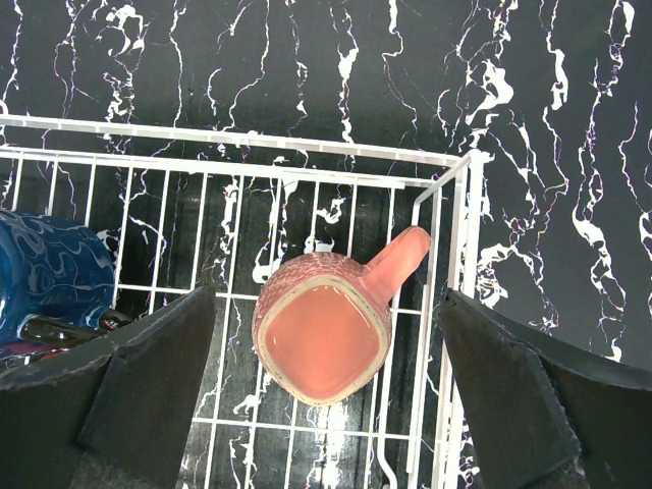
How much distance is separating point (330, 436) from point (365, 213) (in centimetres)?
17.6

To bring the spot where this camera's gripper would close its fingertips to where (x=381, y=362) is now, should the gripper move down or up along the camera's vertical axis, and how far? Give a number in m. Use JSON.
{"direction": "down", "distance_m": 0.028}

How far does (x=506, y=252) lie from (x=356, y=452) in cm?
19.7

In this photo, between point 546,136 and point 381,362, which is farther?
point 546,136

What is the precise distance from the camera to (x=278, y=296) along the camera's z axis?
6.62 inches

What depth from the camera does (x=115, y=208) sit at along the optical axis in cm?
31.9

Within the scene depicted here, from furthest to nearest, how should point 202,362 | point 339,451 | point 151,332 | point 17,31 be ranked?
point 17,31, point 339,451, point 202,362, point 151,332

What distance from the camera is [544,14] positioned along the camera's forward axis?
0.334 m

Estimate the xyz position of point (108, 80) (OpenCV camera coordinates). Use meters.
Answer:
(-0.183, -0.139, 0.327)

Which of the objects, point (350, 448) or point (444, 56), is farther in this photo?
point (444, 56)

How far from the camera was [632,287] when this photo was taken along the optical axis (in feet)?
1.038

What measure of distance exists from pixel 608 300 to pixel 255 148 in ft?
1.013

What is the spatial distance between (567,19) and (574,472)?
15.19 inches

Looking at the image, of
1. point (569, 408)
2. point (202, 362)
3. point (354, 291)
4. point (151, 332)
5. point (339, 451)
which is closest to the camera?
point (569, 408)

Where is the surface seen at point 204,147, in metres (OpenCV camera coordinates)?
(-0.102, -0.083, 0.323)

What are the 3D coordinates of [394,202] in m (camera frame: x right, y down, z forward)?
(0.052, -0.037, 0.320)

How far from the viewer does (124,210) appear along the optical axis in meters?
0.316

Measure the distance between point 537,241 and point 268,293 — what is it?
0.236 m

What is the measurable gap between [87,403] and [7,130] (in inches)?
13.97

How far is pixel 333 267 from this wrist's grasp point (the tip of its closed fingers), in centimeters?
3.7

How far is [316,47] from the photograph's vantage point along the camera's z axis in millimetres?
330

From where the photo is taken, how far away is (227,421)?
0.305 meters

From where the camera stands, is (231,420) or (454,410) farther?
(231,420)

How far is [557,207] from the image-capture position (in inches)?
12.63

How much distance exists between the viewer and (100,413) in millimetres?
77

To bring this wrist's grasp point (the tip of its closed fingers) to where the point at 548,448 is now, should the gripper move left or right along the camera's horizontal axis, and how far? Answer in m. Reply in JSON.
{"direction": "right", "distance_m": 0.044}

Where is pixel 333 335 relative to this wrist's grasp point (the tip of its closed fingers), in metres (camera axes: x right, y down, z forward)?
(0.003, 0.017, 0.016)
